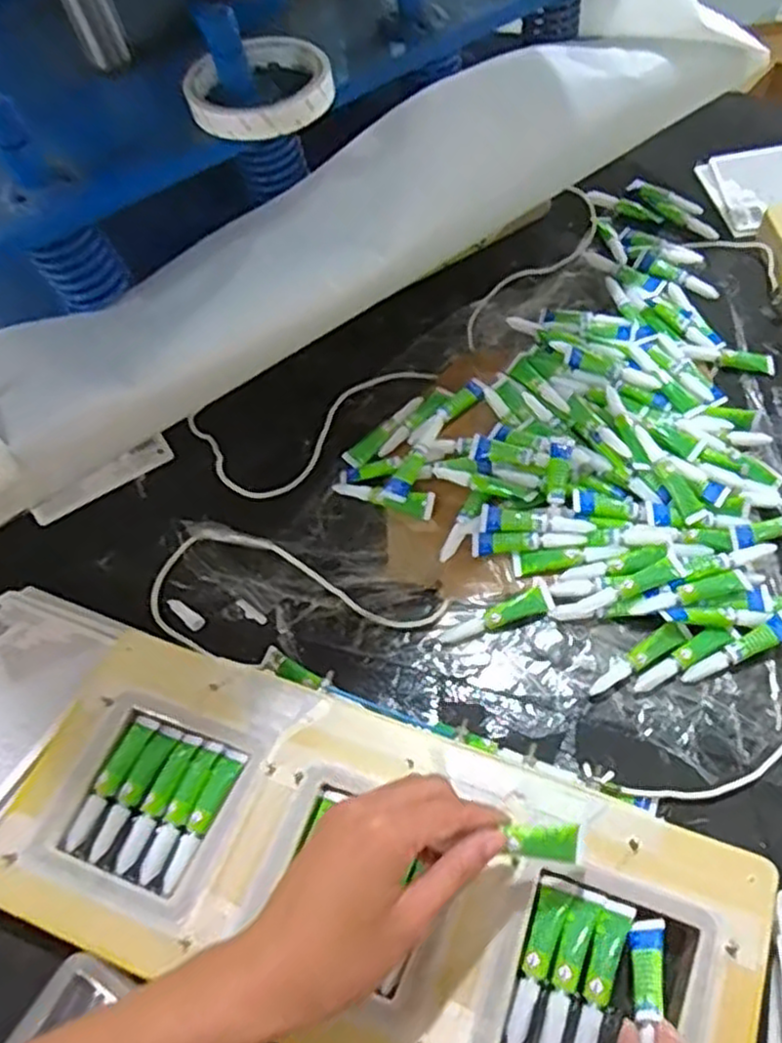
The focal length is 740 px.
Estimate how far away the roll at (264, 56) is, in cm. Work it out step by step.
Edges: (182, 91), (336, 91)
Physical size ≈ 9.7 cm
Apparent size = 336 − 182 = 154 px
Depth = focal length × physical size / apparent size = 740 × 9.7 / 154 = 46.6 cm
